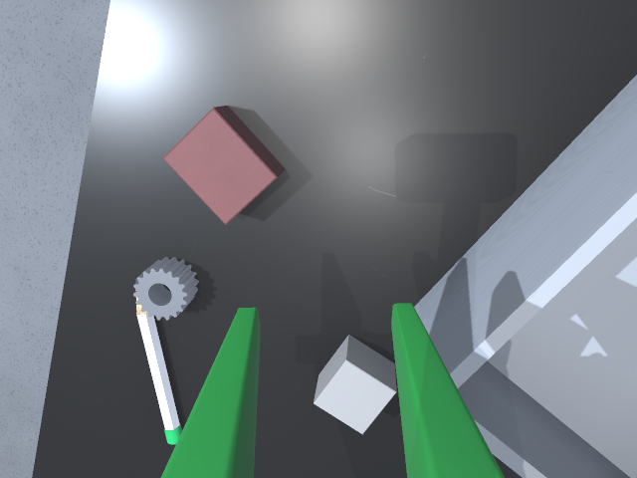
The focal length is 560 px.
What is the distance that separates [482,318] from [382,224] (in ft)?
0.244

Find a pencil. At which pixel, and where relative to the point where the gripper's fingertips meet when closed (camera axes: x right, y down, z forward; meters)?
[159, 374], offset (-0.081, 0.047, 0.131)

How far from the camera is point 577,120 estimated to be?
23.6 centimetres

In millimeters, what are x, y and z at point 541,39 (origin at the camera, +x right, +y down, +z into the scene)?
(91, -81, 229)

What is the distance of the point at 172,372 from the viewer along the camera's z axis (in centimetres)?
28.7

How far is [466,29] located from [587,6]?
48 millimetres

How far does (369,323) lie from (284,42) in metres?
0.134

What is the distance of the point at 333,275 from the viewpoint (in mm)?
264

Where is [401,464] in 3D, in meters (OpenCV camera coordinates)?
(0.043, 0.116, 0.288)

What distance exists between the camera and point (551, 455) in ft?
0.715

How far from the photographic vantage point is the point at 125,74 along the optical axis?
0.816ft

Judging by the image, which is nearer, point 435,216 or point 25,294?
point 435,216

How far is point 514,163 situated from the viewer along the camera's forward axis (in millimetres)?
243

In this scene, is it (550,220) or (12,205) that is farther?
(12,205)

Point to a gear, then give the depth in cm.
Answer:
(159, 294), 26.7 cm

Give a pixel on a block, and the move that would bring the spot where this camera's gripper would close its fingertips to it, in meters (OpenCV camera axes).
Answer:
(224, 162), offset (-0.041, -0.052, 0.083)

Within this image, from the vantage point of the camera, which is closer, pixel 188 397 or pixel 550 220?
pixel 550 220

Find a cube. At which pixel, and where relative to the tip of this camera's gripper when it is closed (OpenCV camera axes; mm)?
(355,384), offset (15, 45, 101)

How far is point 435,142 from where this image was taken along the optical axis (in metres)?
0.244

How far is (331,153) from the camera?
0.818 feet

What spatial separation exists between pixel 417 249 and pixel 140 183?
0.433ft
